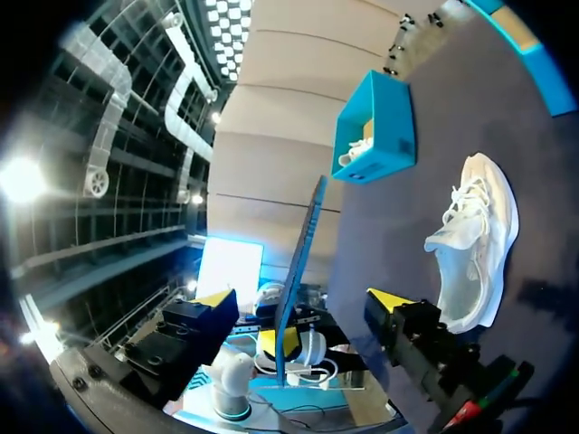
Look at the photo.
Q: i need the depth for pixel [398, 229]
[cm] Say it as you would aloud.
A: forty-nine centimetres
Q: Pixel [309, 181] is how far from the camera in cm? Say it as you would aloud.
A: one hundred ninety-four centimetres
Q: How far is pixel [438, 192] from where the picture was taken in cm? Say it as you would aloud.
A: thirty-five centimetres
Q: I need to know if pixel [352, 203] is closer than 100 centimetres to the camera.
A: yes
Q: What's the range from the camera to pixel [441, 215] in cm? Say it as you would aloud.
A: thirty-four centimetres
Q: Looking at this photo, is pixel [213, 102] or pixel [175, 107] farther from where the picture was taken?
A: pixel [213, 102]
